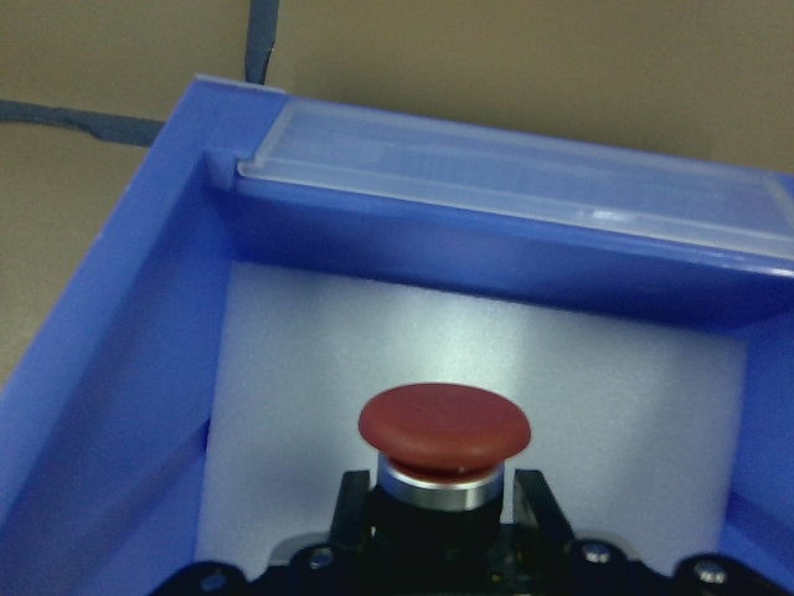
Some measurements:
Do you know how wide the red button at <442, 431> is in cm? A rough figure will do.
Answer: 4
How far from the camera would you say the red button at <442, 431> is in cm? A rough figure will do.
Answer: 13
